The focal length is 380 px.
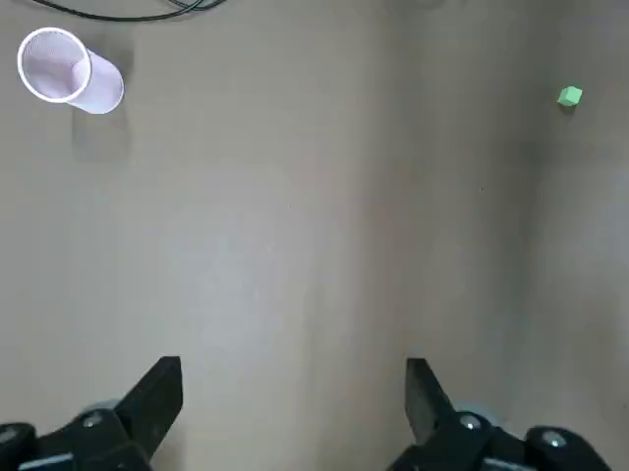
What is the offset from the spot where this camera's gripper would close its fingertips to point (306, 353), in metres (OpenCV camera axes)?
(-0.009, 0.138, 0.481)

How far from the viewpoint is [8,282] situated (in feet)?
2.05

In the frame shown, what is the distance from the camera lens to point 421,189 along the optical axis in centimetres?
60.4

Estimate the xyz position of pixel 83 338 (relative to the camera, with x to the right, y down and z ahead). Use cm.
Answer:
(-39.2, 16.4, 63.6)

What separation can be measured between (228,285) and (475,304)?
1.334ft

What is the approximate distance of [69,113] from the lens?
593 millimetres

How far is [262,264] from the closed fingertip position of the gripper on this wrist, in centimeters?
47.0

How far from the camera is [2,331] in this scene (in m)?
0.64

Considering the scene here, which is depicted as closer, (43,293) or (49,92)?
(49,92)

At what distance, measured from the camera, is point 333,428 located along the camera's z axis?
652 mm

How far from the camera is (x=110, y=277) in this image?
0.62 m

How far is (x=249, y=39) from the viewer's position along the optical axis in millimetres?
580

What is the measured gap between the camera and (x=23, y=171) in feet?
1.98

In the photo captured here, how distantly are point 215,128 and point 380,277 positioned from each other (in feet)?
1.16

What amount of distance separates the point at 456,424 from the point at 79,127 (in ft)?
2.25

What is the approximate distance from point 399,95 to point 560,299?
0.42 m

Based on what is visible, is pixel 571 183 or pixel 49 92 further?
pixel 571 183

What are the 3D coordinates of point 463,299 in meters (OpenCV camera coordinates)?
(0.242, 0.097, 0.625)

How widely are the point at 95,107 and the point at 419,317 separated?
0.60m

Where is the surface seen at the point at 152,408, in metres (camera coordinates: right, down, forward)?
(-0.050, 0.052, 0.117)

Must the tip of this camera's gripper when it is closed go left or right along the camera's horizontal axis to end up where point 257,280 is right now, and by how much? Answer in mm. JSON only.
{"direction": "left", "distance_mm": 87}

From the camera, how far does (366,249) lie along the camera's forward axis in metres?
0.62

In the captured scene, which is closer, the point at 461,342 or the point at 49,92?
the point at 49,92

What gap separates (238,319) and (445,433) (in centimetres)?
56.8

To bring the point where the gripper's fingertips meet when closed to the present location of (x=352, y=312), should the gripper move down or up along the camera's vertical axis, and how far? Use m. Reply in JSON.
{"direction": "down", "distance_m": 0.067}
